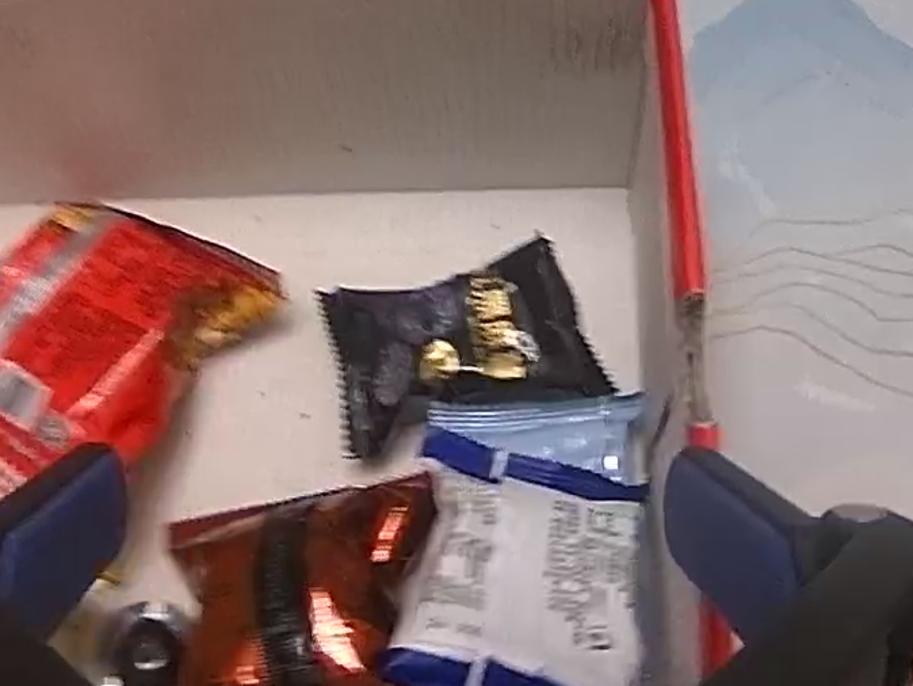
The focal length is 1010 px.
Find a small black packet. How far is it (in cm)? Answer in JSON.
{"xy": [492, 332], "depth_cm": 28.8}
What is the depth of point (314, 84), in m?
0.301
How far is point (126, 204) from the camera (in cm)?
35.9
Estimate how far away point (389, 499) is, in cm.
26.0
